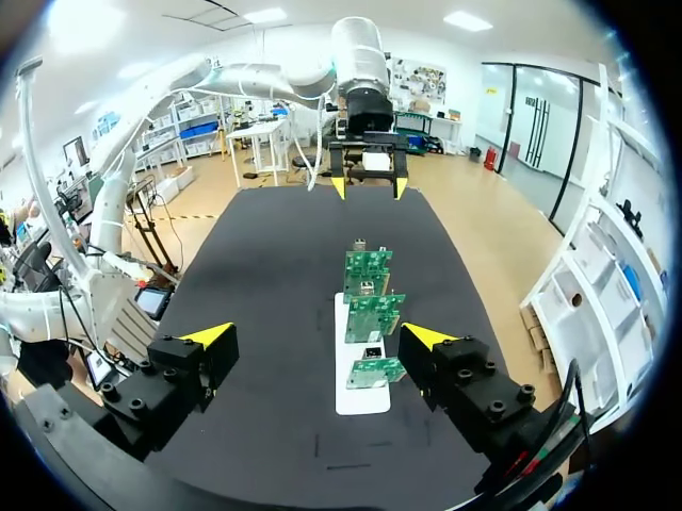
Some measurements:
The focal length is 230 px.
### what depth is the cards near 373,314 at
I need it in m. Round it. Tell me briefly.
0.27 m from the camera.

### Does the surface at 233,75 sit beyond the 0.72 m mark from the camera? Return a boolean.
false

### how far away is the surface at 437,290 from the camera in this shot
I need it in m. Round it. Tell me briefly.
About 0.43 m.

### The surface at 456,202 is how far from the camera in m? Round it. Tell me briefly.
Estimated at 2.21 m.

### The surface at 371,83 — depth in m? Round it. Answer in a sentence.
I'd estimate 0.29 m.

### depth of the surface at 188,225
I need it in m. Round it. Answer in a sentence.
Its depth is about 2.02 m.

